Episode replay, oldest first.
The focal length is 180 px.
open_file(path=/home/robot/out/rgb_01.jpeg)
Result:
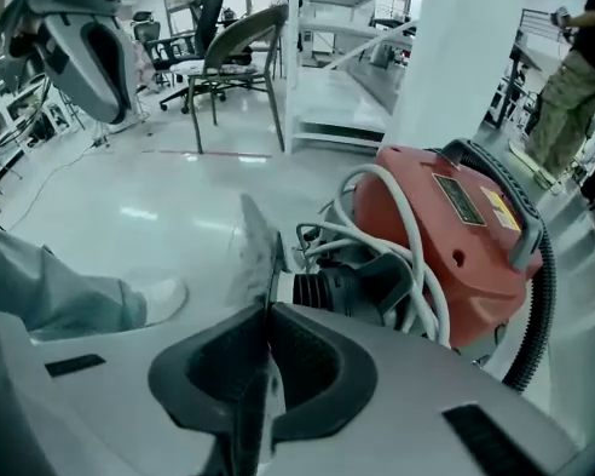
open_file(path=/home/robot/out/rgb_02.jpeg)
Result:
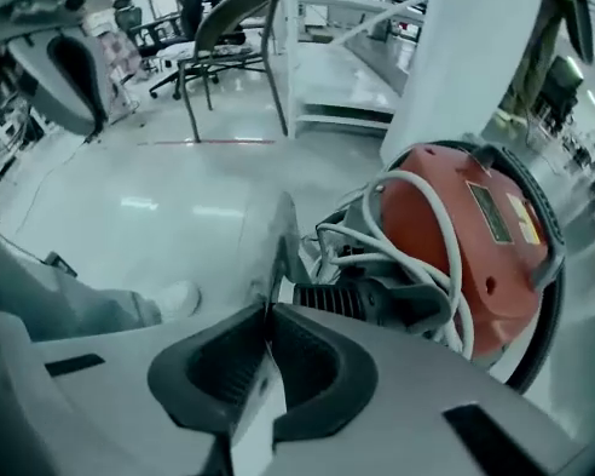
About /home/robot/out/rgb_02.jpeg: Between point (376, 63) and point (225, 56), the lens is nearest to point (225, 56).
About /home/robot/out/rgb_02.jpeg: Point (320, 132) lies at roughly 834 millimetres from the camera.
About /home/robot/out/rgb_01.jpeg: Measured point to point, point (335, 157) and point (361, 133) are 179 millimetres apart.
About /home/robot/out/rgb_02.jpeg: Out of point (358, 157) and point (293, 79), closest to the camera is point (293, 79).
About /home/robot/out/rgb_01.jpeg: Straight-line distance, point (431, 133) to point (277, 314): 733 millimetres.
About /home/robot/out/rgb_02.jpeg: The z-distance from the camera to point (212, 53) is 412 millimetres.
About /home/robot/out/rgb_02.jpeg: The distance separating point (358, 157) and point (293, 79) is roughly 443 millimetres.
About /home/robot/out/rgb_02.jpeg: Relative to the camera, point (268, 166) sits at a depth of 711 millimetres.
